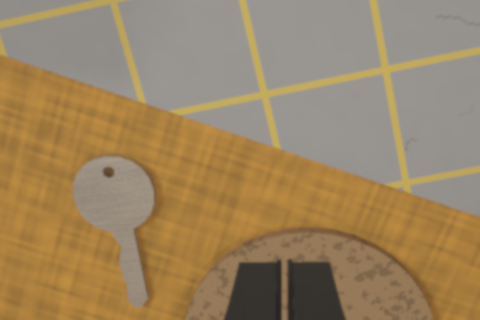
What is the distance between the camera and the key? Roughly is fine.
0.19 metres
sideways move needed to align with the key? Roughly is fine.
0.06 metres to the left
What planar nudge makes the fingers point straight at the spot at pixel (342,21)? Roughly is fine.
0.02 metres to the right, then 0.03 metres up
What left/right and up/down correction puts the spot at pixel (378,302) dead ahead of the jaws? Roughly is fine.
0.03 metres to the right, then 0.06 metres down
Suppose you drive the end effector forward by 0.2 metres. Would you still come up short of the spot at pixel (342,21)? (Y/N)
N
By how much should the gripper move forward to bring its tips level with the spot at pixel (378,302)? Roughly is fine.
0.09 metres
